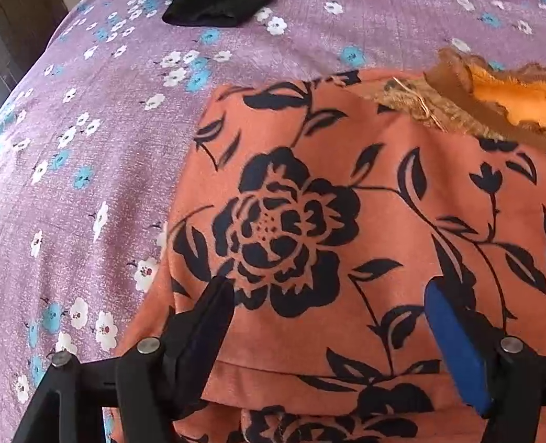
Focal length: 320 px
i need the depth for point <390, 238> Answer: Approximately 0.131 m.
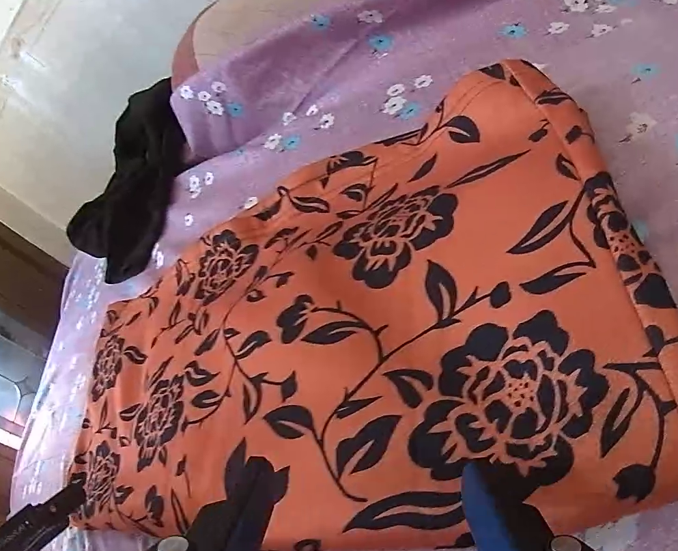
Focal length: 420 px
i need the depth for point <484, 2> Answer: Approximately 0.349 m.
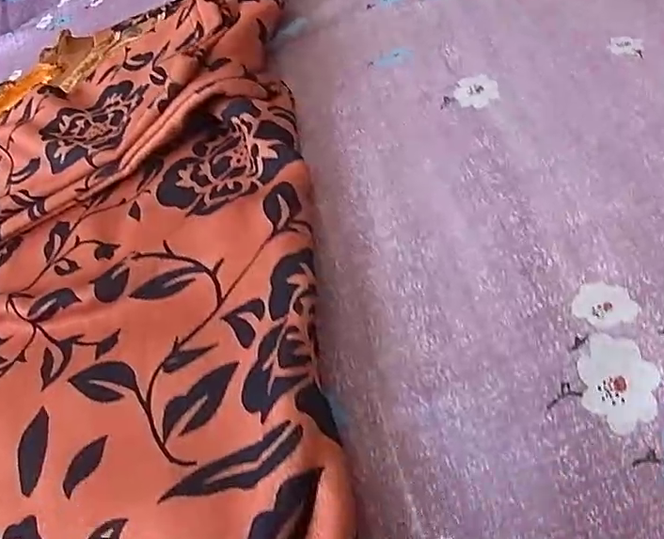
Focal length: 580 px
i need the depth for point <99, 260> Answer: Approximately 0.251 m.
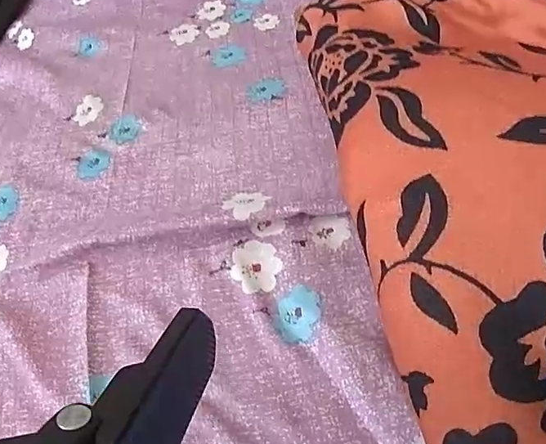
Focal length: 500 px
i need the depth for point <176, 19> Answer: Approximately 0.353 m.
